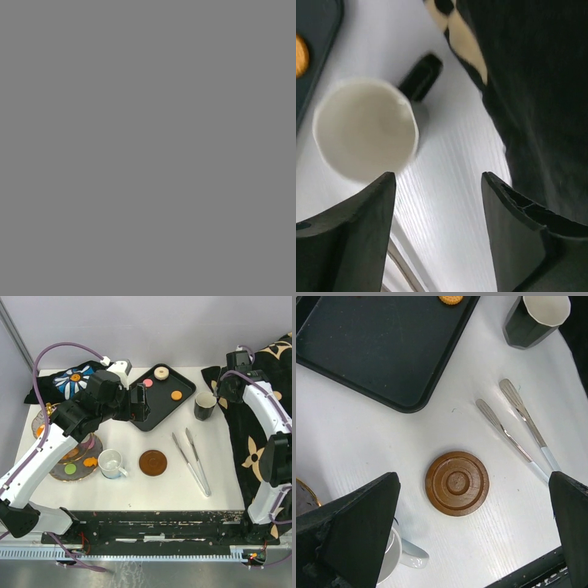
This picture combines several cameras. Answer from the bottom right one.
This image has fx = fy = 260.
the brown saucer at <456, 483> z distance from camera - 44.6cm.
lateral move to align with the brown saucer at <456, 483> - Left 3.1cm.
